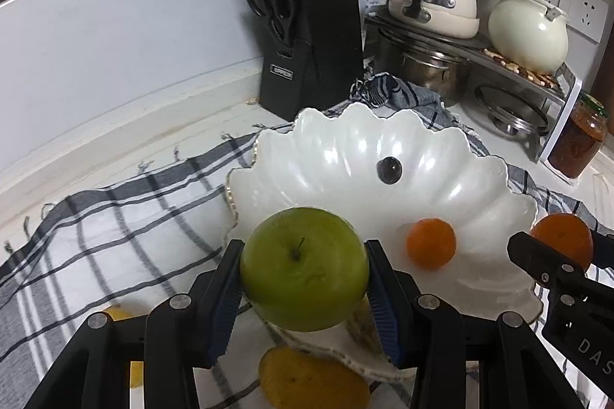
1. Right or left: which direction should I push the checked cloth near (115,219) to widen its gap from the photo's centre line?
left
2. Moving straight from the camera at a steady speed, which of the green apple or the dark grape near (390,168) would be reached sooner?
the green apple
